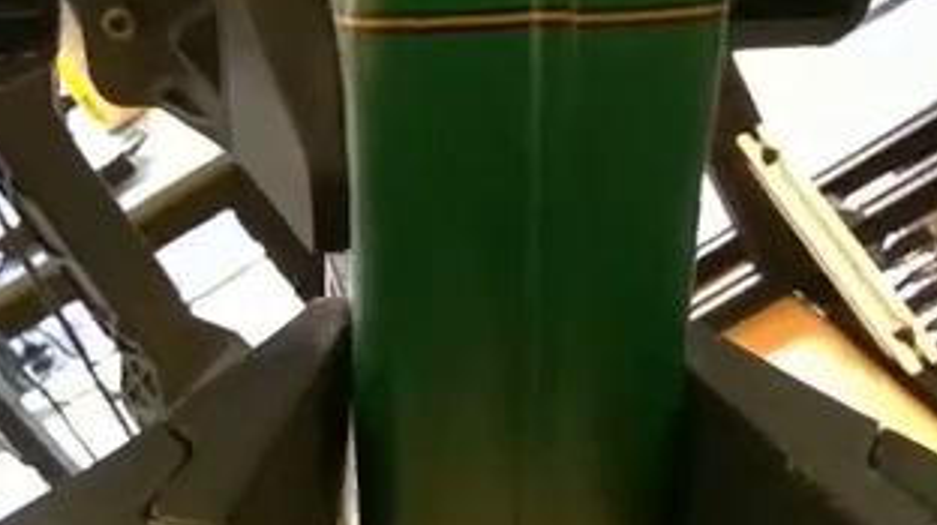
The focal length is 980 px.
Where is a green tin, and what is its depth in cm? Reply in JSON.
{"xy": [533, 259], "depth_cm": 7.9}
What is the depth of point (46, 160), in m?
0.509
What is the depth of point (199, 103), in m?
0.147
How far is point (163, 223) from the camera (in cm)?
105.7
